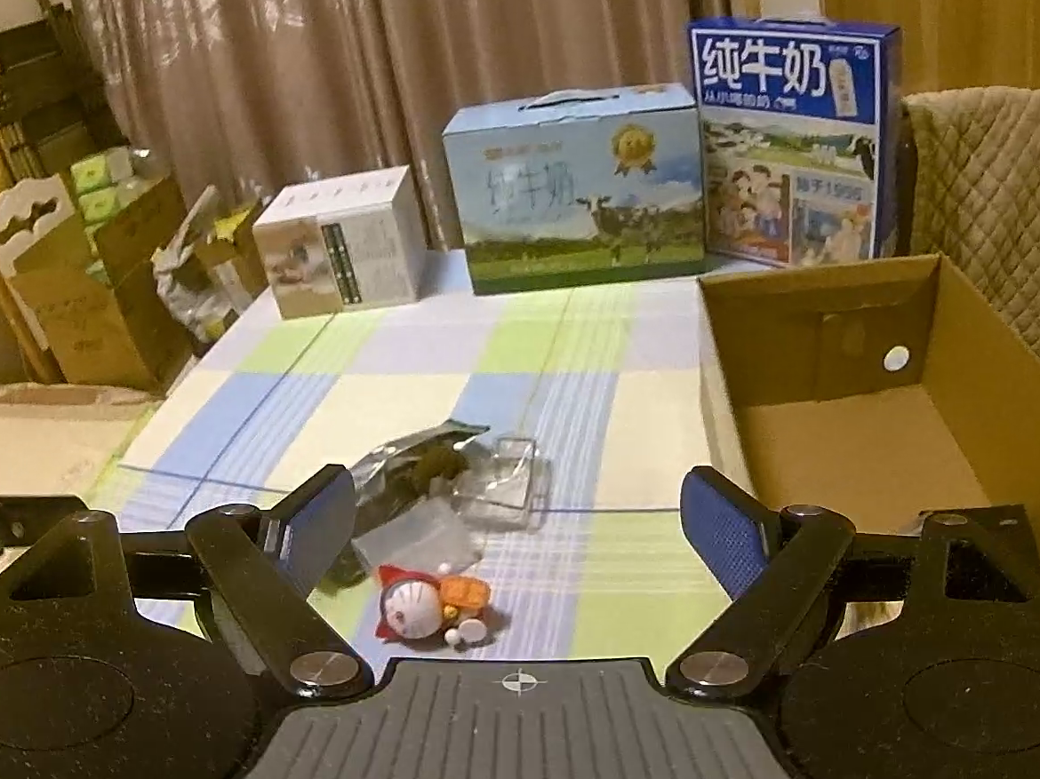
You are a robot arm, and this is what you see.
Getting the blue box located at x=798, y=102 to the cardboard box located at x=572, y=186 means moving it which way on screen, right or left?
left
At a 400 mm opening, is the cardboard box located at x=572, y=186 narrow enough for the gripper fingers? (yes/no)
yes
